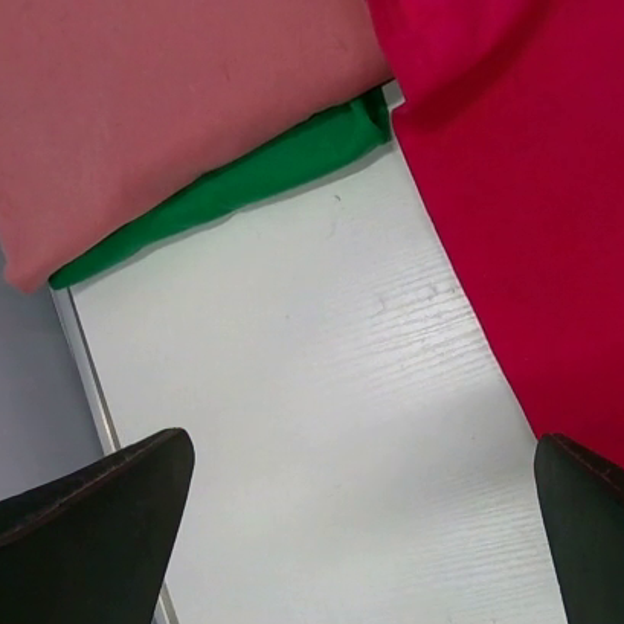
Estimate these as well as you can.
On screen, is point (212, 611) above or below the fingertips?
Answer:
Point (212, 611) appears below the fingertips in the image.
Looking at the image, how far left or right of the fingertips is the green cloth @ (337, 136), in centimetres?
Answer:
Probably 2.0 centimetres left.
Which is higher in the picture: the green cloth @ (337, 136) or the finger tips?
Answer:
The green cloth @ (337, 136) is higher in the picture.
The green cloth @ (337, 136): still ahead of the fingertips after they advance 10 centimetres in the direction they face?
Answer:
yes
